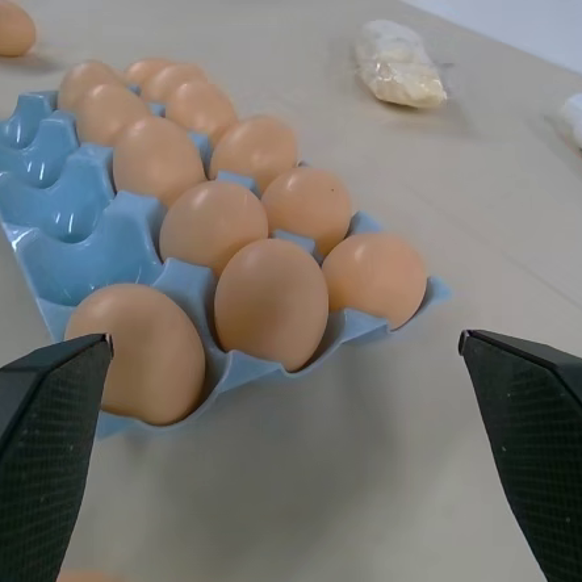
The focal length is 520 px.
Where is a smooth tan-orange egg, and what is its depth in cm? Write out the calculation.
Pixel: (373, 272)
Opposite edges: (325, 260), (424, 291)
Size in the image = √((424 − 325)² + (291 − 260)²) = 104 px
Real size ≈ 4.0 cm
Distance = focal length × real size / size in the image = 520 × 4.0 / 104 = 20.0 cm
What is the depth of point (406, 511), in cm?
16.5
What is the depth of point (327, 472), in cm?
17.3
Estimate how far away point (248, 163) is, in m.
0.252
